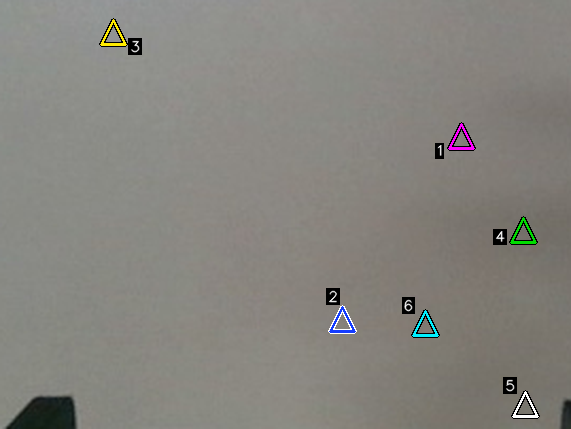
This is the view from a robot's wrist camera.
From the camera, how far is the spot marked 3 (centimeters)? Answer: 63 cm
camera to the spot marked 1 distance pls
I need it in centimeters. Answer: 62 cm
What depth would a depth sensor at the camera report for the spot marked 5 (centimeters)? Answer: 67 cm
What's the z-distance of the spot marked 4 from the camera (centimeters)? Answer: 63 cm
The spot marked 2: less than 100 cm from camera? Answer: yes
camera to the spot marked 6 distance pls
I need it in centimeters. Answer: 66 cm
